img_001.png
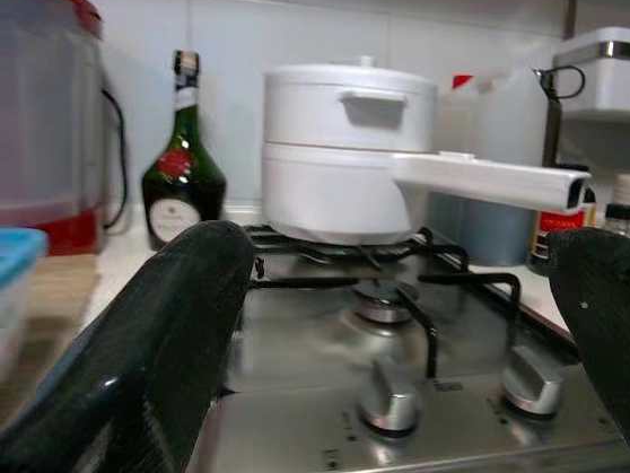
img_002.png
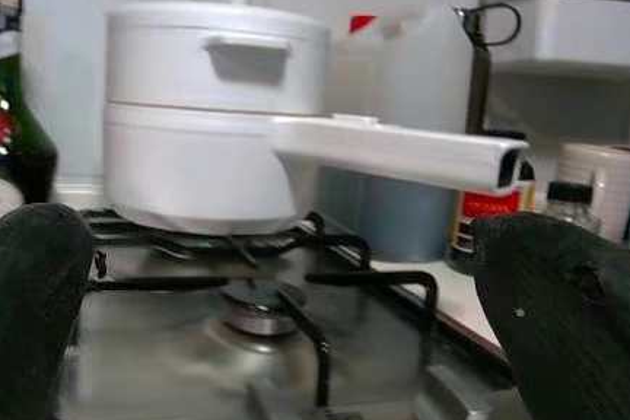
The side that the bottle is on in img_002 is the left.
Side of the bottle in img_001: left.
